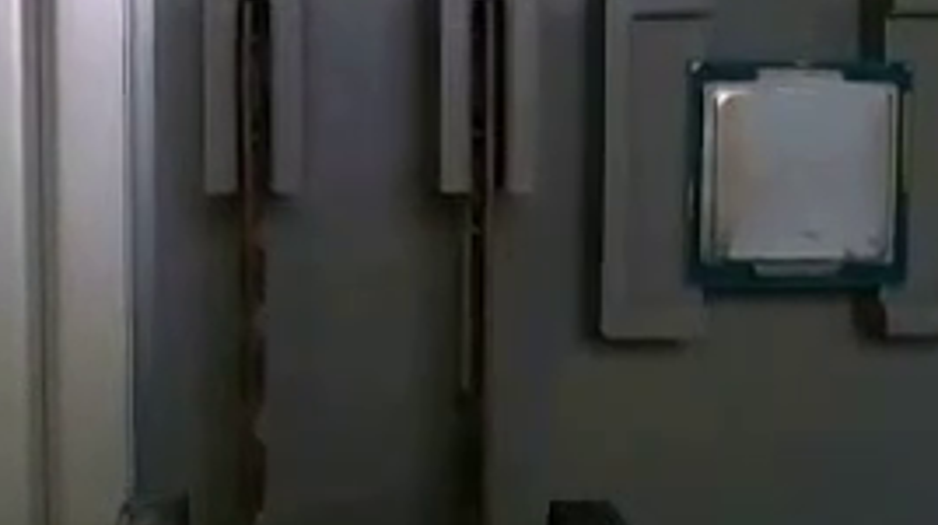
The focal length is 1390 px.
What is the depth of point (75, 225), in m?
0.239
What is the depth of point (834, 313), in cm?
23.6
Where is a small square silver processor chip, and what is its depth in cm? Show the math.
Position in the image: (803, 183)
Edges: (799, 68), (799, 285)
Size in the image = 285 - 68 = 217 px
Real size ≈ 3.6 cm
Depth = focal length · real size / size in the image = 1390 · 3.6 / 217 = 23.1 cm
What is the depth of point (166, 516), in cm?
14.6
